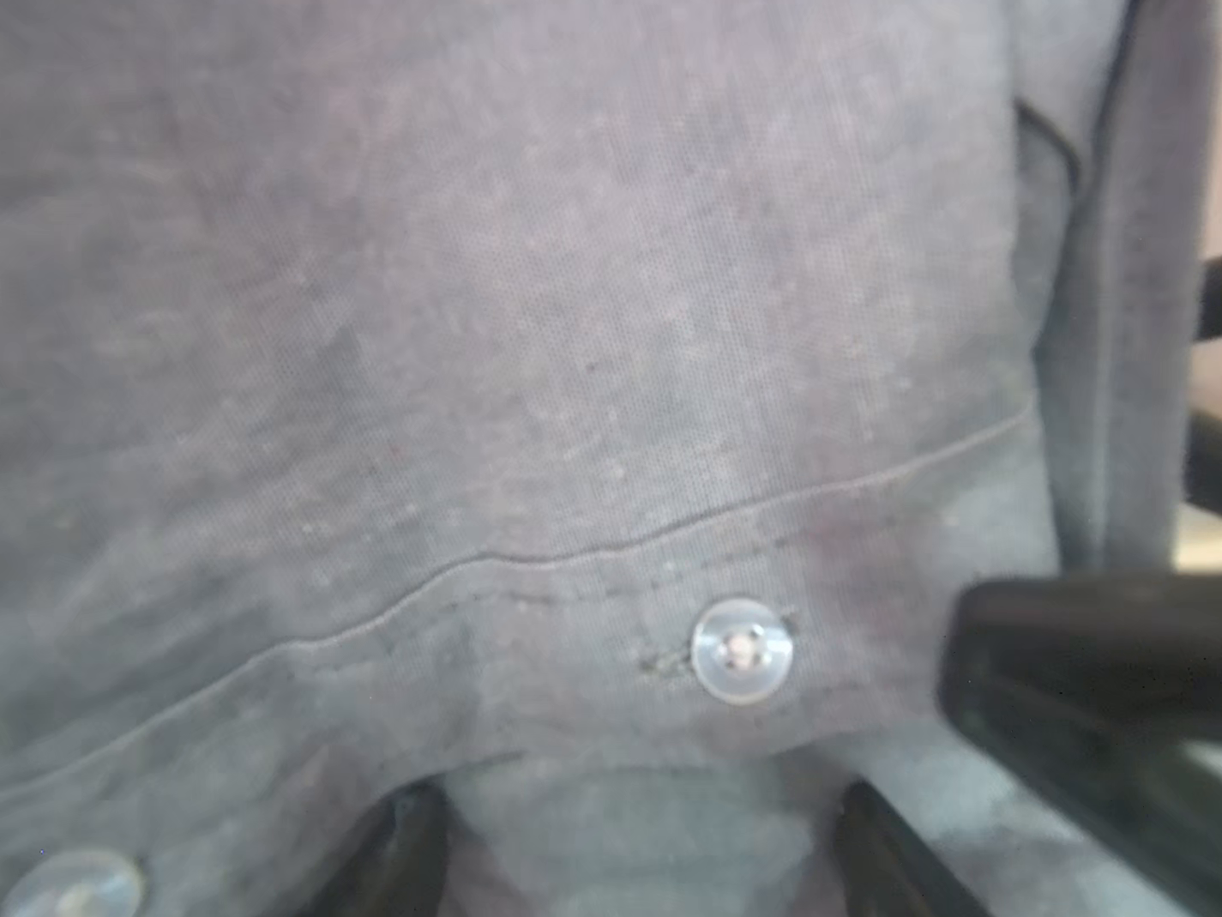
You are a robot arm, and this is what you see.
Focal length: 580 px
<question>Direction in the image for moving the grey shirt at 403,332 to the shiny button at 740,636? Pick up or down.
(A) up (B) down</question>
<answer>(B) down</answer>
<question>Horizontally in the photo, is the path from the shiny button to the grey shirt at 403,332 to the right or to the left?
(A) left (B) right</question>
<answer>(A) left</answer>
